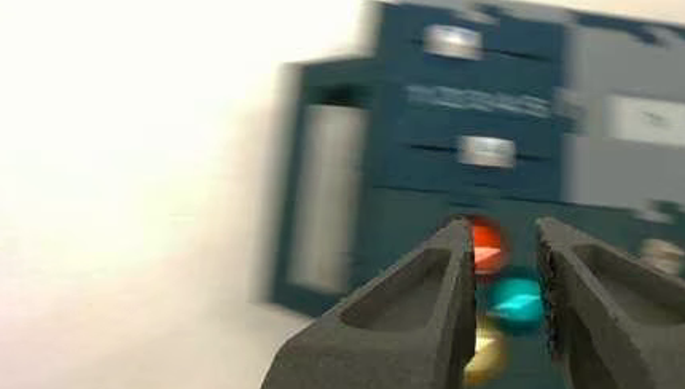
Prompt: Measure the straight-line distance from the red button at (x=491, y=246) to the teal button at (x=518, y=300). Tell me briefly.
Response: Just about 28 mm.

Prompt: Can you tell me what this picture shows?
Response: A blurry view past two dark gripper fingers of a dark blue and grey panel with red, teal and yellow round parts, lying on a pale surface.

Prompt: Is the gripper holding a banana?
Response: No, it isn't.

